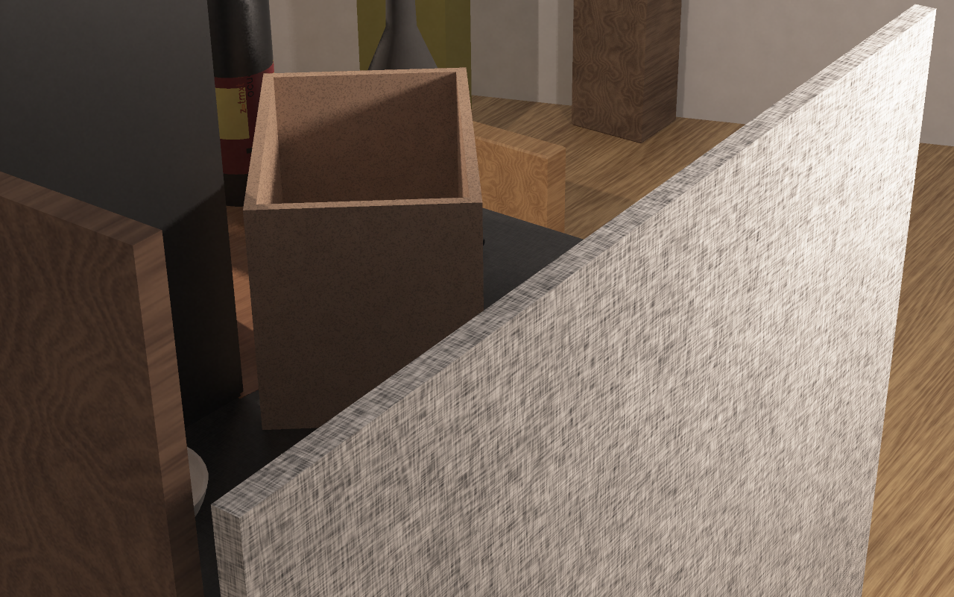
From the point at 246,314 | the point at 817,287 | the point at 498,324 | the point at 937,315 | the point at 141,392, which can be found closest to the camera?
the point at 141,392

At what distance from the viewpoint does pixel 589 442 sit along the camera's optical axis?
46.75 inches

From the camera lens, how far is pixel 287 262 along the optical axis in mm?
1453

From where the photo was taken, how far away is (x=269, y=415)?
1528mm

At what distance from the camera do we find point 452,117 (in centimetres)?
171.0

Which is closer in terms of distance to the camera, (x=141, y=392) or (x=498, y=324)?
(x=141, y=392)

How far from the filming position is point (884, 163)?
1516 millimetres

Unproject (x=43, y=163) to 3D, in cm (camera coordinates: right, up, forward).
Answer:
(-33.4, 10.4, 132.1)

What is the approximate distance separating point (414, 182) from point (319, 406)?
1.030 ft

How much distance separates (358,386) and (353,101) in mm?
326

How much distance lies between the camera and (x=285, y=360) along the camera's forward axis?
1.50 metres

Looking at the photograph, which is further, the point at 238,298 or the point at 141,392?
the point at 238,298

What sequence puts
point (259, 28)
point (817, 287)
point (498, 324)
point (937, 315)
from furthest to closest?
1. point (937, 315)
2. point (259, 28)
3. point (817, 287)
4. point (498, 324)

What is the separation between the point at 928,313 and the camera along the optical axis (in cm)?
322.3

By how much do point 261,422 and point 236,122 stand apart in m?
0.46

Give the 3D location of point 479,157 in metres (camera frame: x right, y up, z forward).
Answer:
(0.005, 0.271, 3.305)

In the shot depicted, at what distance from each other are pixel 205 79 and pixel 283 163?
0.30m

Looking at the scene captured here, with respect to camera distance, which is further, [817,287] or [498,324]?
[817,287]

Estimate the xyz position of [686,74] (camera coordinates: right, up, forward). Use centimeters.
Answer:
(48.7, 51.8, 397.3)

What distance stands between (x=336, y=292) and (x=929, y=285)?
2.10 metres

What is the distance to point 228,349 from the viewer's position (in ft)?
5.09

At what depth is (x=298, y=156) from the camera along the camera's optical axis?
1722 millimetres

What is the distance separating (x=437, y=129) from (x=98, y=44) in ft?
1.53
